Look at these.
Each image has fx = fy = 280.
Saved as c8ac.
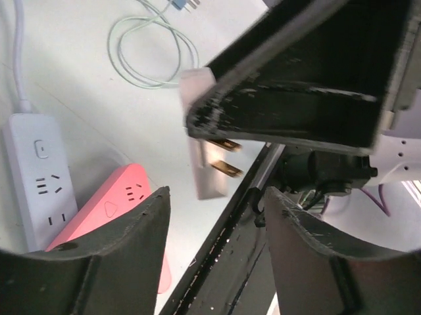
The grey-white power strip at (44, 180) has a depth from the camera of 28.0 cm.
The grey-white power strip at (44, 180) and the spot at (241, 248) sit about 27.4 cm from each other.
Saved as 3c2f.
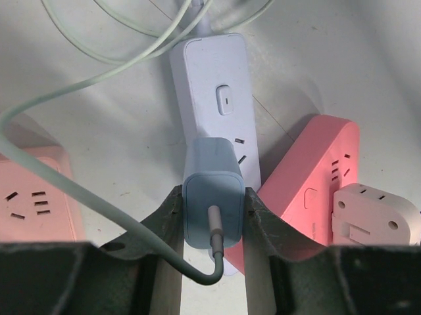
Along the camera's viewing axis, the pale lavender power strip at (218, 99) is 17.3 cm out.
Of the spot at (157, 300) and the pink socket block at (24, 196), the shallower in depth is the spot at (157, 300).
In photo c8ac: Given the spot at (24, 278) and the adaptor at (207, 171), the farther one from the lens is the adaptor at (207, 171).
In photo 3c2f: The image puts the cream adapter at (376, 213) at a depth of 17.8 cm.
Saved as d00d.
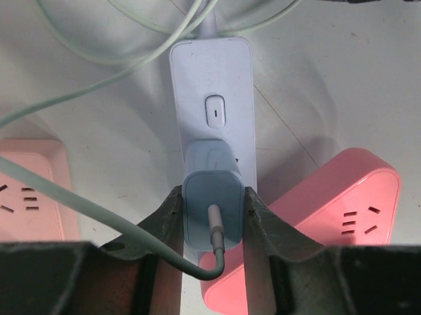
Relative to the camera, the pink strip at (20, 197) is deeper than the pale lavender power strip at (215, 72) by 2.7 cm.
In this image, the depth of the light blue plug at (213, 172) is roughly 12.2 cm.
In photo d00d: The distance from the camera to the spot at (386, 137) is 19.9 cm.
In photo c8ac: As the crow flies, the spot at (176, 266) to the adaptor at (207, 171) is 26.4 cm.
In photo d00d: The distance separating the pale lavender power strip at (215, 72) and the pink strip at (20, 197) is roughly 13.6 cm.
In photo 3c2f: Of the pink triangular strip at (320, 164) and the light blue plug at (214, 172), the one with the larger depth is the pink triangular strip.
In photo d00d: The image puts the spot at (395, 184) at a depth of 15.6 cm.
